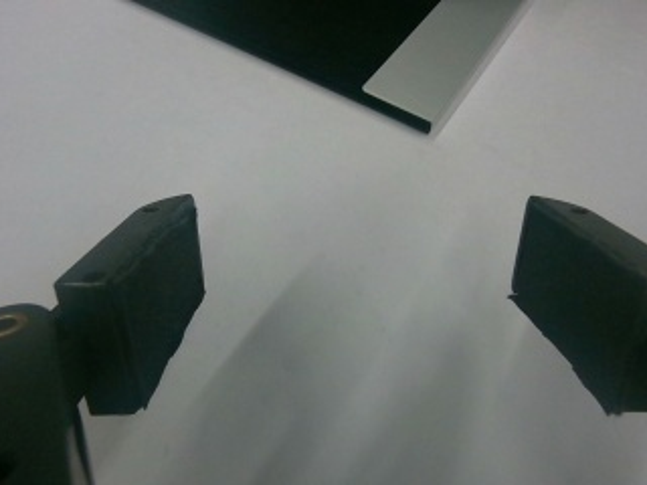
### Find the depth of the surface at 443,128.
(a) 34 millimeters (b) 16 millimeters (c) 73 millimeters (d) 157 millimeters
d

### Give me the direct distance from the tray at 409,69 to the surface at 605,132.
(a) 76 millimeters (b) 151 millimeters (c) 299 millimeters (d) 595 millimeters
a

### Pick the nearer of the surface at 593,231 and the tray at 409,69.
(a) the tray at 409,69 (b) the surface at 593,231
b

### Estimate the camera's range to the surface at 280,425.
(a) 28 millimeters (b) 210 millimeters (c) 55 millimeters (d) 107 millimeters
d

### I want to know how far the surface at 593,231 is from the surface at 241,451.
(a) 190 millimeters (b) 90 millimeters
b

